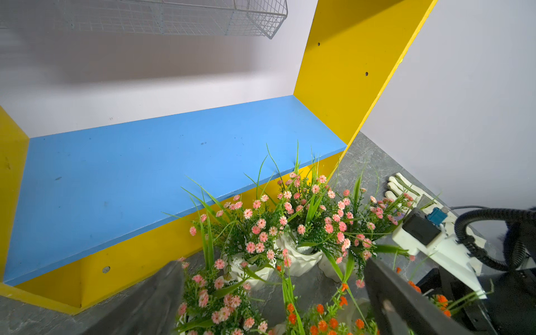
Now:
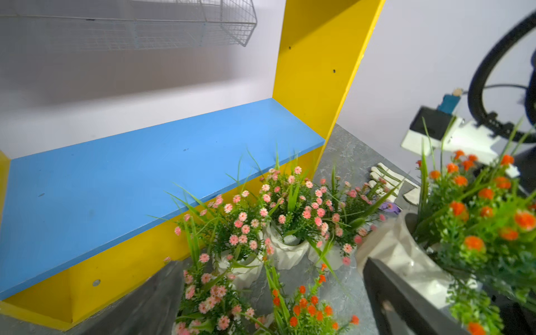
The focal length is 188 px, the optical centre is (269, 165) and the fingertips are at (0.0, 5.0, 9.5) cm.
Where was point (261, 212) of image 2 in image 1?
[280, 221]
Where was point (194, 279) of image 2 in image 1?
[207, 283]
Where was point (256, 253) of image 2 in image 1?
[270, 261]
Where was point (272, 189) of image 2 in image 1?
[292, 196]
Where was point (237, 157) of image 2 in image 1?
[255, 157]
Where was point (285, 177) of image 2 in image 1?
[307, 184]
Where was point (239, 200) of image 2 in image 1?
[259, 206]
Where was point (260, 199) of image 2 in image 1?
[279, 205]
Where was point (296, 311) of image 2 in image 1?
[313, 332]
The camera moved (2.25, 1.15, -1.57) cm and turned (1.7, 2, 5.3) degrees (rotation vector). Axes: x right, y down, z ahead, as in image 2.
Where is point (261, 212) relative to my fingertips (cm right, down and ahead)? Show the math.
Match in image 1: (280, 221)
Lens distortion: small
Corrected for the turn = (280, 221) rotated by (-1.7, -2, -5.3) degrees = (279, 226)
Shift in x = 279 - 261 = 18 px
Pixels from centre = 279 - 269 = 10 px
Depth = (focal length × move right - pixels from centre × move ahead) / shift = (188 × 2.25 - 10 × (-1.57)) / 18 = (423 - (-15.7)) / 18 = 438.7 / 18 = 24.4 cm
Right of the camera ≈ -1.1 cm
Down from the camera ≈ 5.8 cm
Offset = (right, down, depth) - fingertips = (-1.1, 5.8, 24.4) - (0.0, 5.0, 9.5) = (-1.1, 0.8, 14.9) cm
Would closing now pinch that exact spot? no
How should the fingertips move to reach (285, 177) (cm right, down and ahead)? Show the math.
Match in image 1: (307, 184)
Lens distortion: small
Corrected for the turn = (307, 184) rotated by (-1.7, -2, -5.3) degrees = (302, 186)
Shift in x = 302 - 285 = 17 px
Pixels from centre = 302 - 269 = 33 px
Depth = (focal length × move right - pixels from centre × move ahead) / shift = (188 × 2.25 - 33 × (-1.57)) / 17 = (423 - (-51.81)) / 17 = 474.81 / 17 = 27.9 cm
Right of the camera = (x - centre x) × depth / focal length = (285 - 269) × 27.9 / 188 = 2.4 cm
Down from the camera = (y - centre y) × depth / focal length = (177 - 165) × 27.9 / 188 = 1.8 cm
Offset = (right, down, depth) - fingertips = (2.4, 1.8, 27.9) - (0.0, 5.0, 9.5) = (2.4, -3.2, 18.4) cm
Would closing now pinch that exact spot? no
